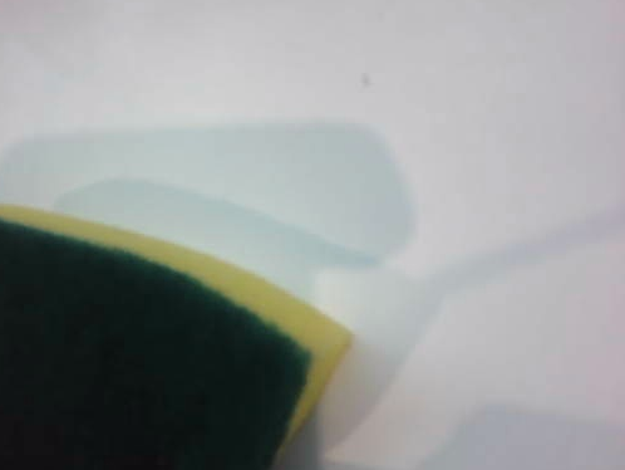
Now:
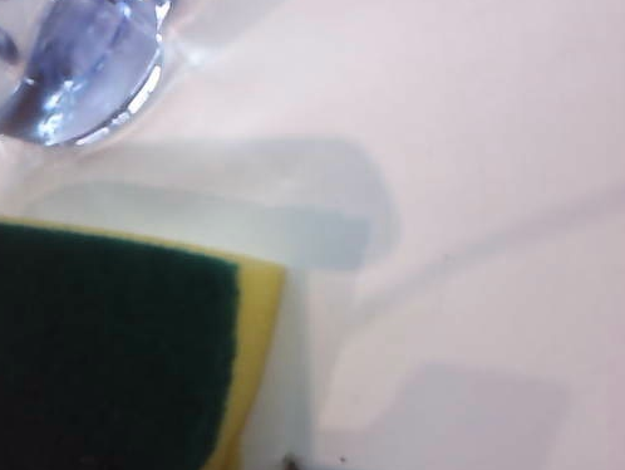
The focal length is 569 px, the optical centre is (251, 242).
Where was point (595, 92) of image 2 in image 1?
out of view
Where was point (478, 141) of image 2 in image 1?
out of view
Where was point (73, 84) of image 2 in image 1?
out of view
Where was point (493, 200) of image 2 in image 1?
out of view
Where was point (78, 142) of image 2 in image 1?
out of view
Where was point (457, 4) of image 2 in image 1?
out of view
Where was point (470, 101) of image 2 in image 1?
out of view
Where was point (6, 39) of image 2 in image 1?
out of view
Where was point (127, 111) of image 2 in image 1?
out of view
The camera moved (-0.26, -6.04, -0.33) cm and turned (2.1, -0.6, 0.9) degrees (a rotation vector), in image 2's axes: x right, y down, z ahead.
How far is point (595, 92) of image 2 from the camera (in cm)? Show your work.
Same point in image 1: out of view, so can't triangulate
Estimated depth: about 9.3 cm
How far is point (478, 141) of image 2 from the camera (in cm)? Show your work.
Same point in image 1: out of view, so can't triangulate
Estimated depth: about 9.8 cm
